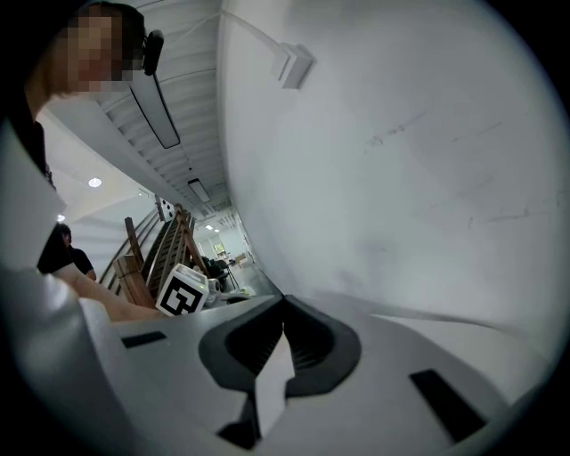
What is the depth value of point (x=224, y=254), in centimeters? 566.3 centimeters.
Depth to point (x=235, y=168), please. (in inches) 51.5 inches.
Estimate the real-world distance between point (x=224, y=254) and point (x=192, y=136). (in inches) 203.3 inches.
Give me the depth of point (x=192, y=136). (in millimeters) 1369 millimeters.
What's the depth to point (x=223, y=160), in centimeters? 211.5 centimeters.
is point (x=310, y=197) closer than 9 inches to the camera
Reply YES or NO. NO.
